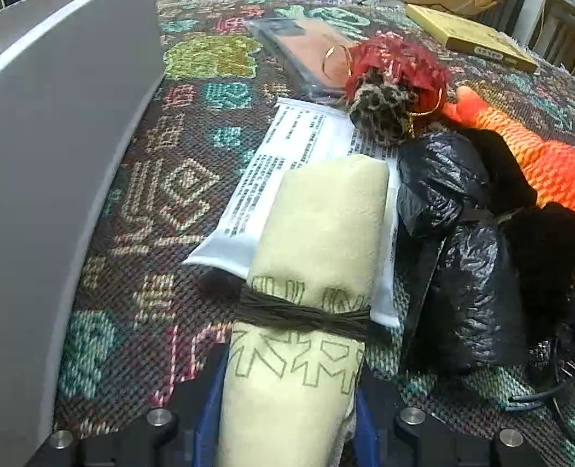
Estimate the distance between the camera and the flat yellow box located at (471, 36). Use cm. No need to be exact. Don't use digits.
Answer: Thirty-six centimetres.
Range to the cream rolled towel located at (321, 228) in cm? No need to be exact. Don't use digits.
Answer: Ten centimetres.
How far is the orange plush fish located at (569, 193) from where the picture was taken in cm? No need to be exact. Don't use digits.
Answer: Fifteen centimetres.
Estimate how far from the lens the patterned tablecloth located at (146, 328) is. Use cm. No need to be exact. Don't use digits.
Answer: Thirteen centimetres.
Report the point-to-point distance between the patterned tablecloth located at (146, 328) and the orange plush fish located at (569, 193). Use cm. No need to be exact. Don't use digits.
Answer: Twenty-four centimetres.
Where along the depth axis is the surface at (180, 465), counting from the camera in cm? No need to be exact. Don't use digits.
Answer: Six centimetres.
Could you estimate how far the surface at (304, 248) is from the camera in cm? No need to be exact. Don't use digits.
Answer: Ten centimetres.
